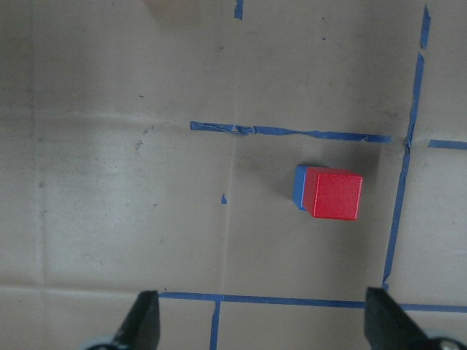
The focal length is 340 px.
gap fingertips the blue block at (x=300, y=170): 28.4 cm
the red block at (x=333, y=189) distance from fingertips: 22.9 cm
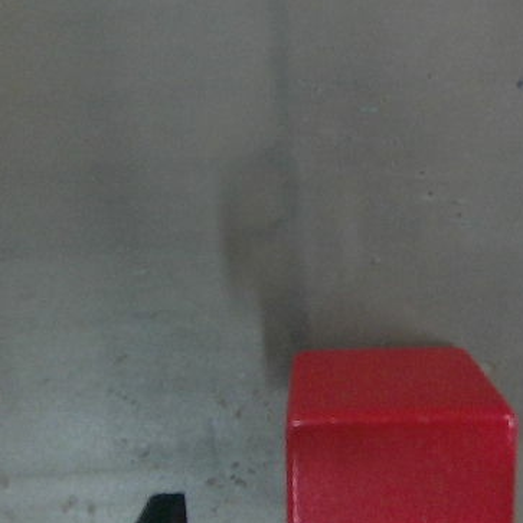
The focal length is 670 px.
gap fingertips the red block: 3.2 cm
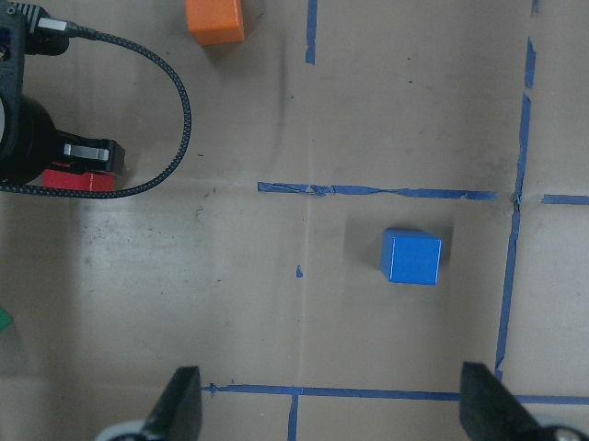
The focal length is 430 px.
gap fingertips the blue block at (x=409, y=261): 29.4 cm
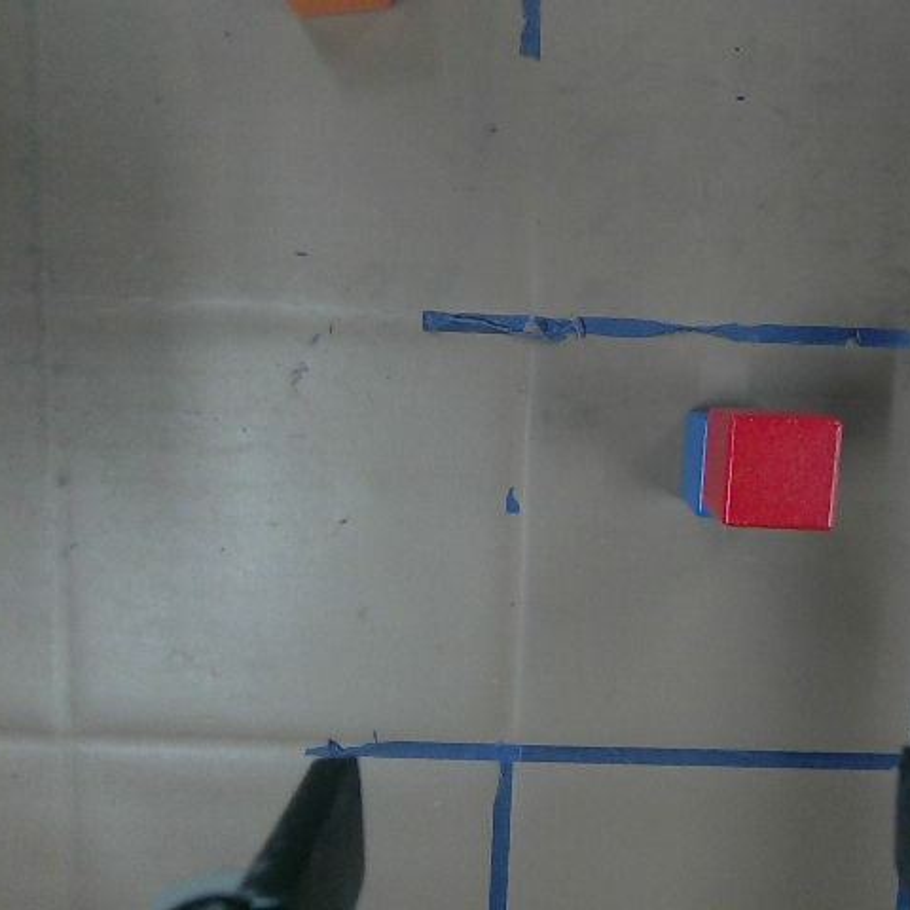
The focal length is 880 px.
gap fingertips the red block at (x=772, y=463): 24.7 cm
